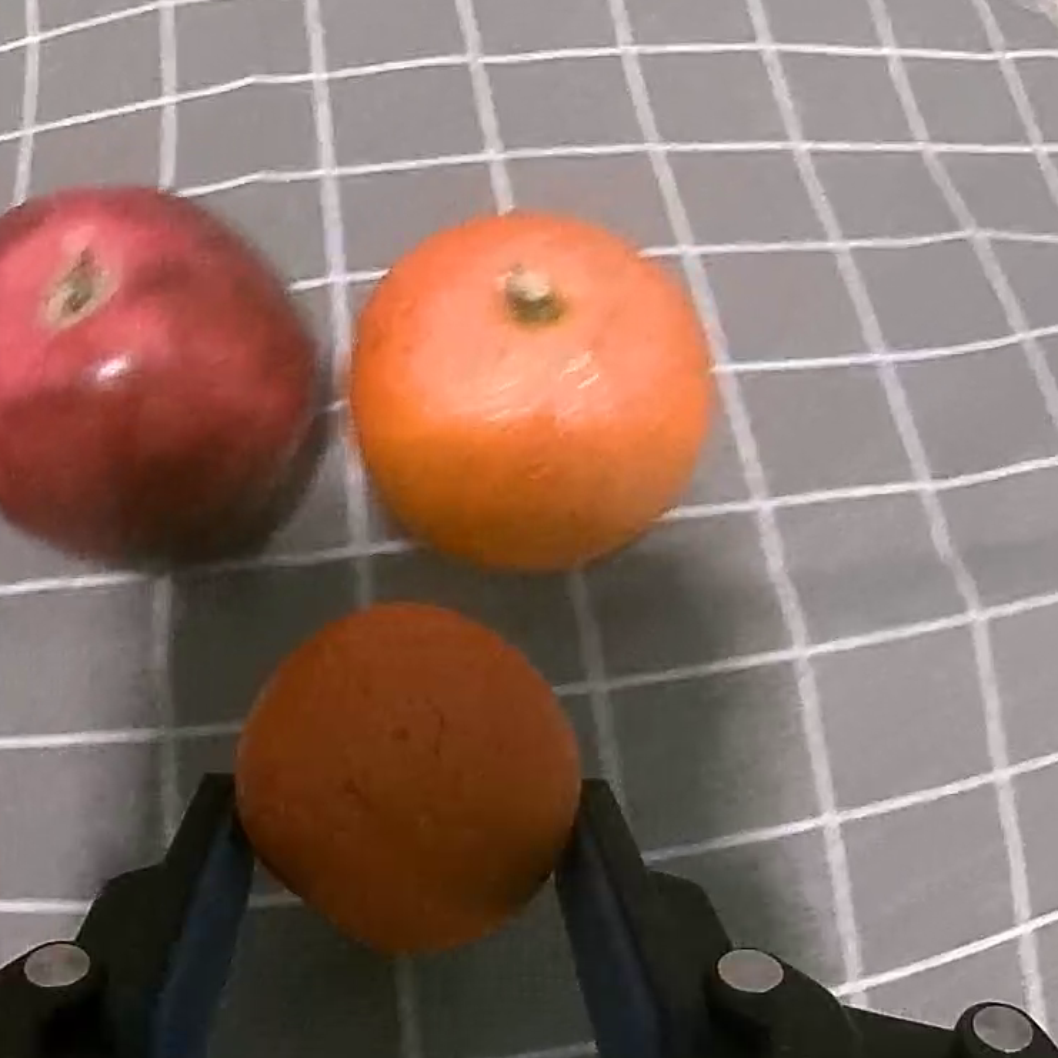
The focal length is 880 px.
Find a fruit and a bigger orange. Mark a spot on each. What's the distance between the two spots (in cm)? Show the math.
Fruit: at (410, 766), depth ≈ 9.5 cm
Bigger orange: at (529, 371), depth ≈ 12.5 cm
Difference across the image ≈ 5.4 cm
Depth difference = 12.5 - 9.5 = 3.0 cm
Total distance = √(difference across the image² + depth difference²) = √(5.4² + 3.0²) = 6.2 cm
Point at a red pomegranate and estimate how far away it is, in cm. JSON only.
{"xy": [133, 371], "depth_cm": 12.3}
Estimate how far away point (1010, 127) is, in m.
0.184
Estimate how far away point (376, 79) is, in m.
0.201
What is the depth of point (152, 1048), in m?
0.066
